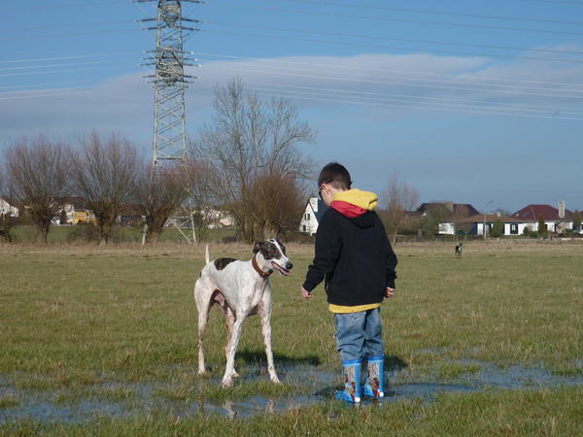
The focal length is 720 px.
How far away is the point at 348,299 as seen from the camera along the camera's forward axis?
266 inches

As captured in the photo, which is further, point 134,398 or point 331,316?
point 331,316

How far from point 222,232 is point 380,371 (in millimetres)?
57705

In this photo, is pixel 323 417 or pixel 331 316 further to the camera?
pixel 331 316

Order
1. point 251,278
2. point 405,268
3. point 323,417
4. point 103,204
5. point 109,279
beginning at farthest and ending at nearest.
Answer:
1. point 103,204
2. point 405,268
3. point 109,279
4. point 251,278
5. point 323,417

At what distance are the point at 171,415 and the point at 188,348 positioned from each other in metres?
4.20

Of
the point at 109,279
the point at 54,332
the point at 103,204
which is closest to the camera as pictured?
the point at 54,332

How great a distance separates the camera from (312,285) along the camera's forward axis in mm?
6875

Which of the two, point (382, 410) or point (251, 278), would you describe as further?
point (251, 278)

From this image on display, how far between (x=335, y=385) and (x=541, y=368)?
2833mm

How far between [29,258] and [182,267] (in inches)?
424

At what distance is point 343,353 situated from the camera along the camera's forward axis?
6.89m

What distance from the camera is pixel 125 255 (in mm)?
41125

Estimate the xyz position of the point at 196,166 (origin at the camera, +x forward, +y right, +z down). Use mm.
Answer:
(58844, -7788, -4274)

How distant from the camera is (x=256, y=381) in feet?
26.9

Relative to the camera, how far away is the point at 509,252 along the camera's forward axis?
53.1 m

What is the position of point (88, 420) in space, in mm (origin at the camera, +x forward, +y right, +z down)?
(6156, -1742, 1734)

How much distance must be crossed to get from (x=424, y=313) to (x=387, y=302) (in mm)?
2552

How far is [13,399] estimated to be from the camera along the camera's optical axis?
275 inches

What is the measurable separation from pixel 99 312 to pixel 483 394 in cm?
971

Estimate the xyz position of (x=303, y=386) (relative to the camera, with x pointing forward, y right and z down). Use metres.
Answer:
(7.77, 0.13, 1.82)

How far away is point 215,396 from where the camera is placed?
7270 mm

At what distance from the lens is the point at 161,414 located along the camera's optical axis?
639 cm
